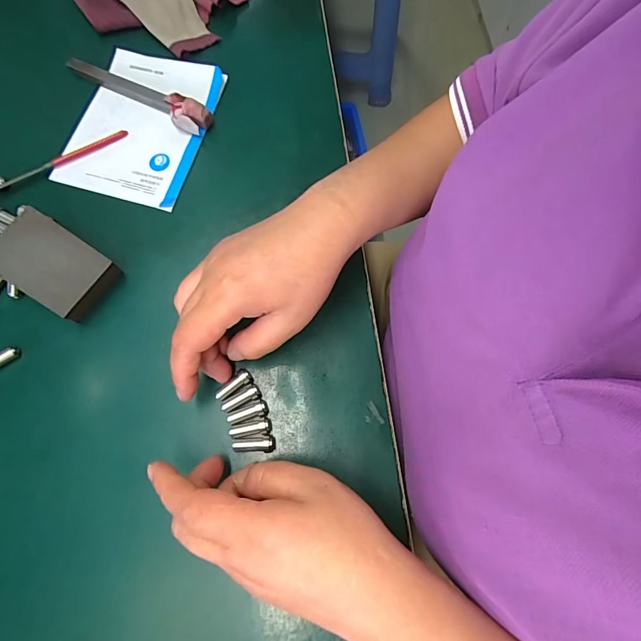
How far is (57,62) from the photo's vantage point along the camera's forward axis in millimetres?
476

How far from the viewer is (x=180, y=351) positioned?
0.745ft

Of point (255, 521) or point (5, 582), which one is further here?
point (5, 582)

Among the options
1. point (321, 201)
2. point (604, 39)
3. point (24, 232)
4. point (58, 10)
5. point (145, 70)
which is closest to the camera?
point (604, 39)

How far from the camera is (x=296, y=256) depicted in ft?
0.737

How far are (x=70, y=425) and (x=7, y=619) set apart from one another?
0.117 m

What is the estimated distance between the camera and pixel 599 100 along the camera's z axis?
175mm

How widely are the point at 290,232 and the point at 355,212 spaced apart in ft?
0.134

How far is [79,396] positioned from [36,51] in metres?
0.443

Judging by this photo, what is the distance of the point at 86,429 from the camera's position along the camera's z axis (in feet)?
0.893

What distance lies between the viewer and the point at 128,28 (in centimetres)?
36.6

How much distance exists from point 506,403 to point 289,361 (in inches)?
5.75

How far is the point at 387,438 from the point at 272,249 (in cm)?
14.8

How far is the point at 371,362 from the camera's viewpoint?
285 mm

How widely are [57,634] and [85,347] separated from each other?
0.179 m

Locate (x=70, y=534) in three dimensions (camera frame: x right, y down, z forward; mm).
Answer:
(-162, 139, 258)

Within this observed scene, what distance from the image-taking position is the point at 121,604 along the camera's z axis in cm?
25.4

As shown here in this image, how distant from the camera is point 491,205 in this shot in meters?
0.213

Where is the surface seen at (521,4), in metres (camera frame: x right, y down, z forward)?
(0.604, -0.950, 1.199)

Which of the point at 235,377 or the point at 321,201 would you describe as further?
the point at 235,377

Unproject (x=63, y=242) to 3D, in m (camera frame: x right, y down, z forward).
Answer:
(-0.178, -0.054, 0.277)

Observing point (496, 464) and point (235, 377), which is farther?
point (235, 377)

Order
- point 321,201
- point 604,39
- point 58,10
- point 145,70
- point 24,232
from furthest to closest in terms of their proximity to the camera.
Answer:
1. point 58,10
2. point 145,70
3. point 24,232
4. point 321,201
5. point 604,39
